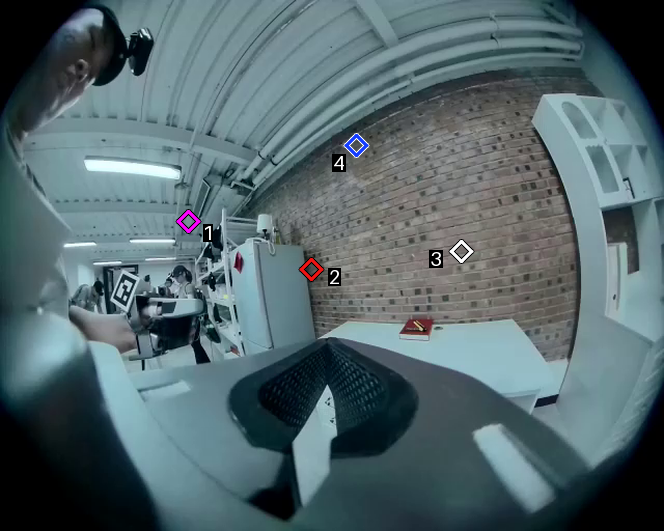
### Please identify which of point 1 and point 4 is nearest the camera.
point 4

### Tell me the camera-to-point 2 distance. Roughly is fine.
approx. 1582 mm

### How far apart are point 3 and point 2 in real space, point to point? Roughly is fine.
approx. 1275 mm

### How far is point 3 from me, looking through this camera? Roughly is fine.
approx. 815 mm

